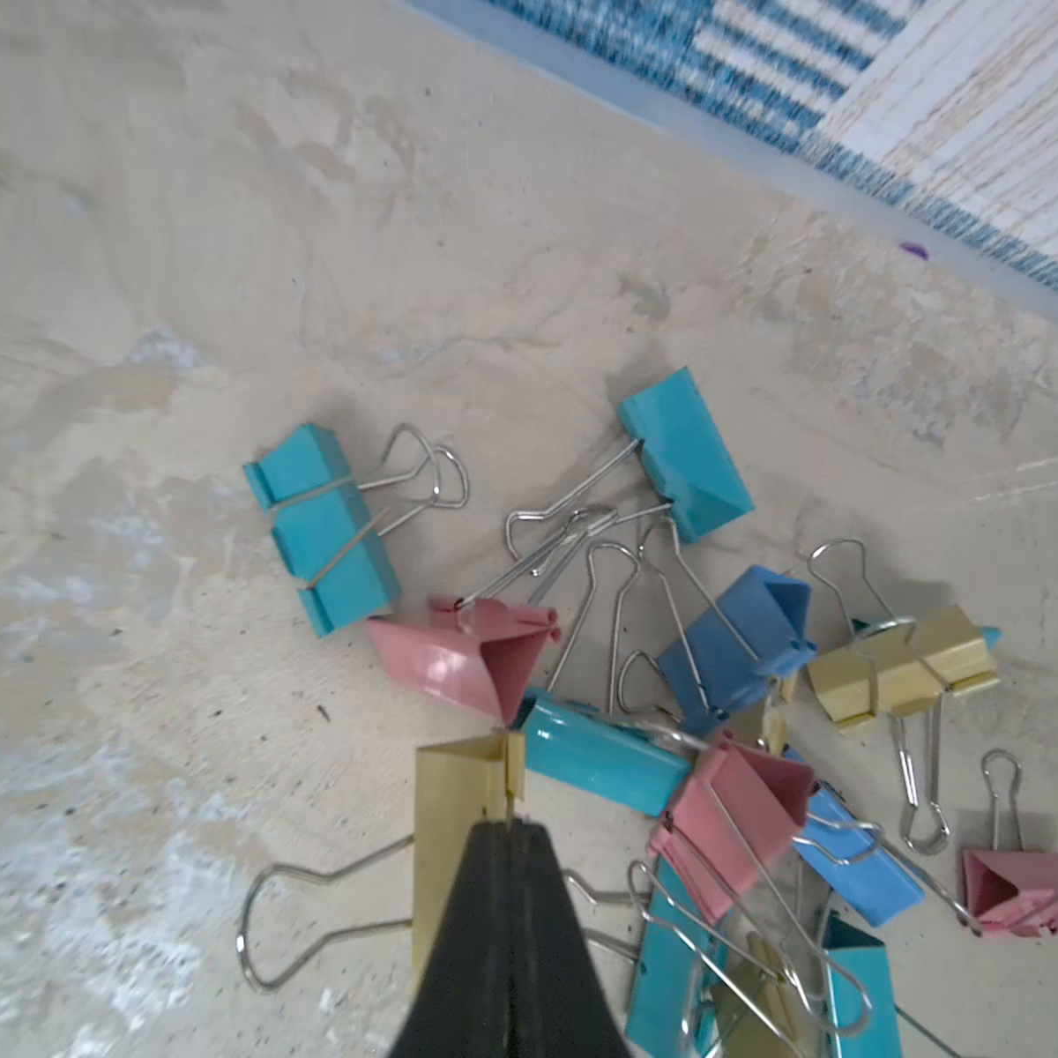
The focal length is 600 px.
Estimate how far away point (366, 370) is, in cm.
19.0
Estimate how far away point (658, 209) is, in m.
0.23
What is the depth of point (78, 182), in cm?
17.5
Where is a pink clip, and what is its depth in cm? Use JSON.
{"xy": [761, 784], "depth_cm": 15.2}
